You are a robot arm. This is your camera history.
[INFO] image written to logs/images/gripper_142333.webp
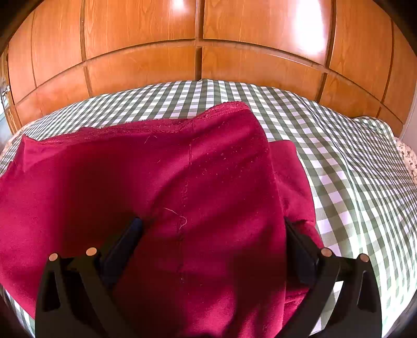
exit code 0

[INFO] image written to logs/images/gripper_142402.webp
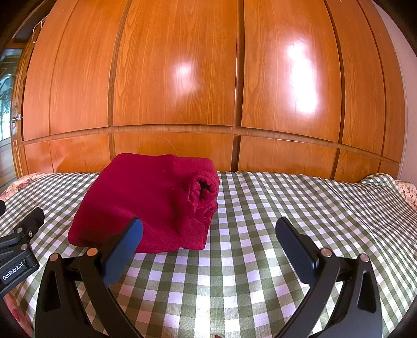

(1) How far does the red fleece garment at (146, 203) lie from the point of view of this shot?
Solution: 19.6 cm
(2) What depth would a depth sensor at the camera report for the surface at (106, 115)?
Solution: 36.1 cm
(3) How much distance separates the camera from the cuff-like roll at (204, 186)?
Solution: 21.3 cm
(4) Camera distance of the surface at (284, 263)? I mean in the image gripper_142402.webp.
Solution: 16.4 cm
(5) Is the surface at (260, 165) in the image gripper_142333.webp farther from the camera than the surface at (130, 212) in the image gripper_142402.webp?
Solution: no
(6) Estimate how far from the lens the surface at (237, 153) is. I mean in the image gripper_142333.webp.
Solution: 13.3 cm
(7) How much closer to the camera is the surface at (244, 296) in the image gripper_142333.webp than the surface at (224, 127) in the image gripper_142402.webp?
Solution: 35.2 cm
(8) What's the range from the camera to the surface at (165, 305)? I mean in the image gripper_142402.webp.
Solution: 11.0 cm
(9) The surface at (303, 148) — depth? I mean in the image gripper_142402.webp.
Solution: 46.3 cm
